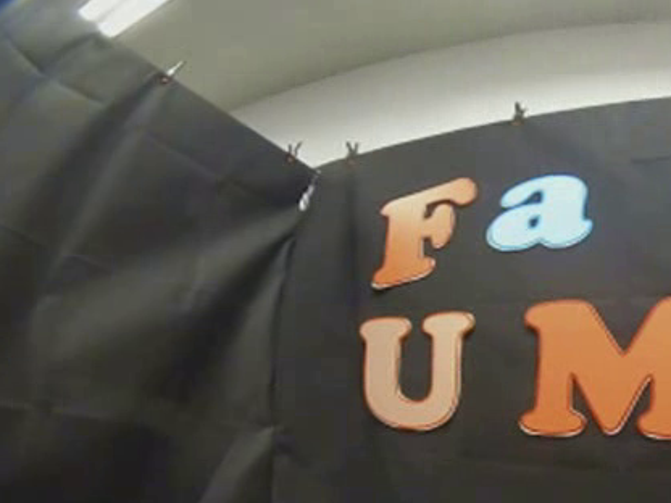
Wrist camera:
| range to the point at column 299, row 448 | 120.6 cm |
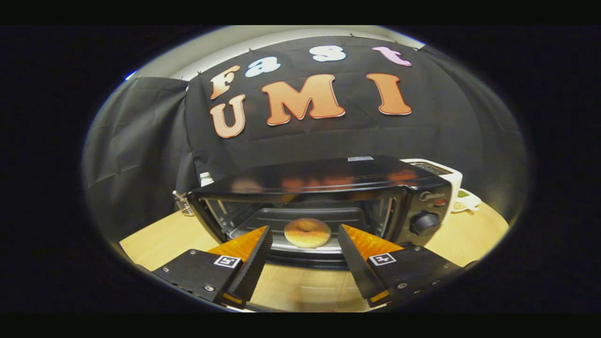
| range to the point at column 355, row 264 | 8.6 cm |
